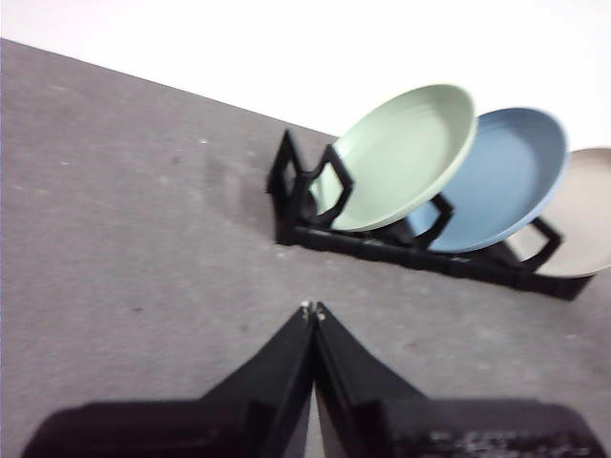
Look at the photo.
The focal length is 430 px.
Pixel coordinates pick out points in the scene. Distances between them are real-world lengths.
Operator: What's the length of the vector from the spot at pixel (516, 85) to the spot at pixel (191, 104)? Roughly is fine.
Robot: 0.58 m
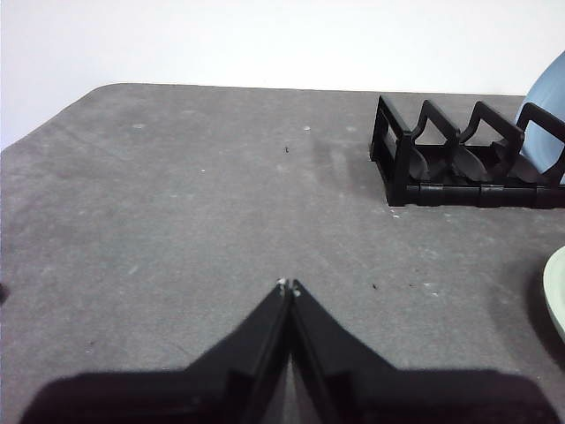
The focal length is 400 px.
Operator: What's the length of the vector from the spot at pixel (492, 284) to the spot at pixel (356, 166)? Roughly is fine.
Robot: 0.21 m
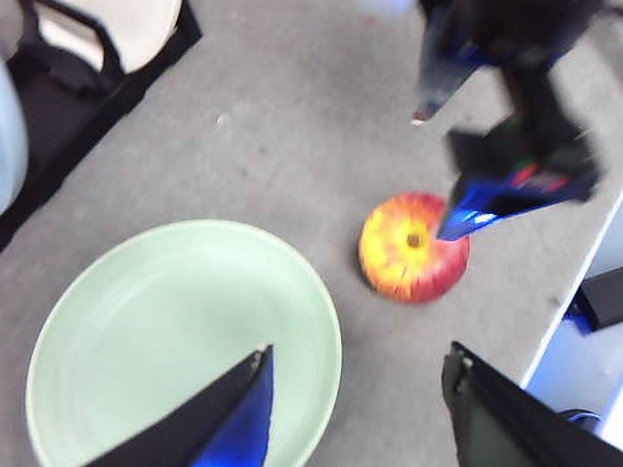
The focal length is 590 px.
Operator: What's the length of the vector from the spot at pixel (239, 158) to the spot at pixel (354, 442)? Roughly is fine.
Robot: 0.24 m
